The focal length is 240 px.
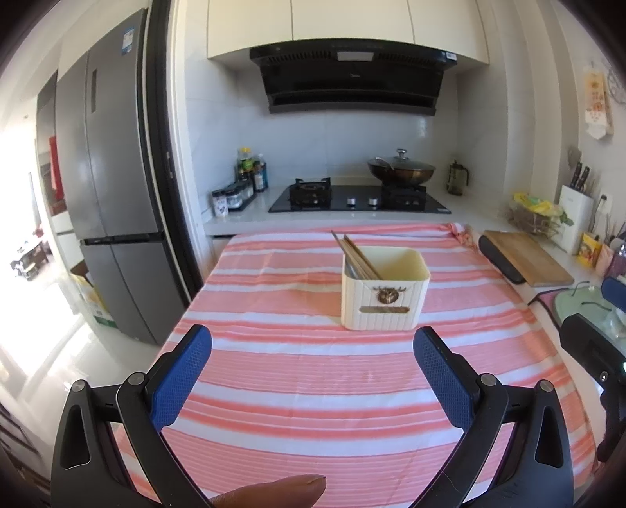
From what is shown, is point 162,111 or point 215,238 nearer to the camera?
point 162,111

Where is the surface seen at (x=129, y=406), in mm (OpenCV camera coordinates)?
(-58, 47, 49)

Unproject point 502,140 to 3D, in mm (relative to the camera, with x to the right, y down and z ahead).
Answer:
(825, -508, 696)

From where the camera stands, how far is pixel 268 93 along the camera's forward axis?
0.990 metres

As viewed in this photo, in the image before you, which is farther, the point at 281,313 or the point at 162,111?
the point at 162,111

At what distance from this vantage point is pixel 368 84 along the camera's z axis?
92.5cm

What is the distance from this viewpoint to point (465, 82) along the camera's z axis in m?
0.837

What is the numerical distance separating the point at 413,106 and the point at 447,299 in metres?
1.025

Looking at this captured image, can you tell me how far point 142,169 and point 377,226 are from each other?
92.1cm

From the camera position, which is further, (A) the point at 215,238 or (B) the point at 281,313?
(A) the point at 215,238

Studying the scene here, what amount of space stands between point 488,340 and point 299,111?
1.321 meters

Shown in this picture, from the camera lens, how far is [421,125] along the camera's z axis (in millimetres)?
1113

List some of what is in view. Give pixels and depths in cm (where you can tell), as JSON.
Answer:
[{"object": "fridge", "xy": [114, 176], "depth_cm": 74.7}, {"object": "gas hob", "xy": [358, 197]}, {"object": "lidded wok", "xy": [401, 168], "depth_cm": 88.0}, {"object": "pink-and-white striped cloth", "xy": [297, 371], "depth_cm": 38.4}, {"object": "cream ribbed utensil holder", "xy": [382, 297], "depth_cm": 41.1}]

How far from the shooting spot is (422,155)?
119.9 cm

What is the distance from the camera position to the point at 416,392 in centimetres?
32.3

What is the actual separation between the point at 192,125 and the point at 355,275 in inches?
31.52

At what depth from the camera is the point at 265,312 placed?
0.519 m

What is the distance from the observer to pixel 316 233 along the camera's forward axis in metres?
0.822
